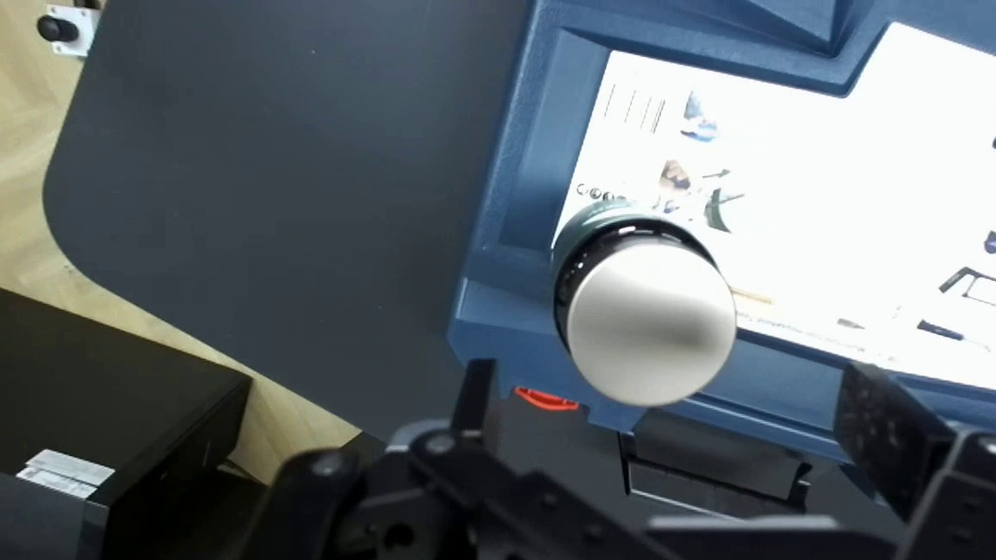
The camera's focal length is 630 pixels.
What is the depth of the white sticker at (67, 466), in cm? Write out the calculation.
Actual size ≈ 10.3 cm
Edges: (34, 456), (107, 478)
Size in the image = sqrt((107 - 34)^2 + (478 - 456)^2) = 76 px
Distance = focal length * actual size / size in the image = 630 * 10.3 / 76 = 85.4 cm
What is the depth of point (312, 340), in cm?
42.9
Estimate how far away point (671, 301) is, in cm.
19.5
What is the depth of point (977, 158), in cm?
29.3
